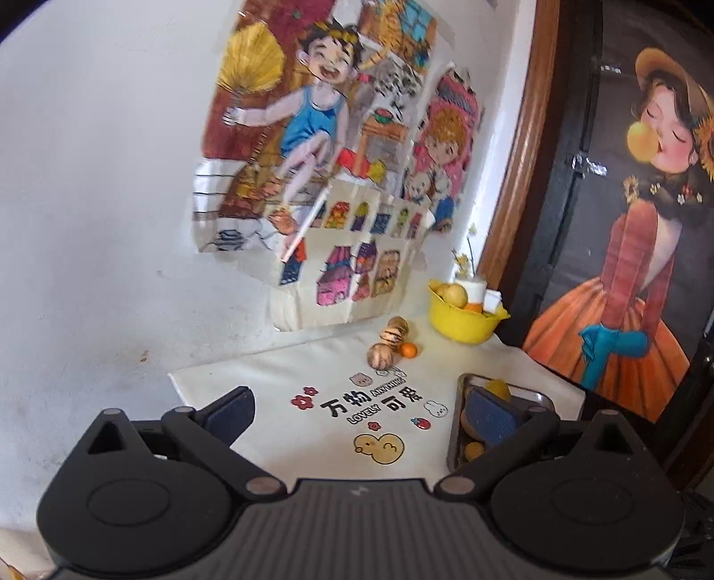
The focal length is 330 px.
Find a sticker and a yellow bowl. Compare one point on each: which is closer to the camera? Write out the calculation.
Sticker: pixel (385, 449), depth ~ 40.5 cm
Yellow bowl: pixel (459, 325), depth ~ 73.6 cm
Comparison: 40.5 < 73.6
Closer to the camera: sticker
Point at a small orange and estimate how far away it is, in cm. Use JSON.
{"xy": [407, 349], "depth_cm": 64.7}
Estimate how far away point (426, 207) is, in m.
0.702
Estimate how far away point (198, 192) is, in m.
0.350
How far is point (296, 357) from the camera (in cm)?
55.2
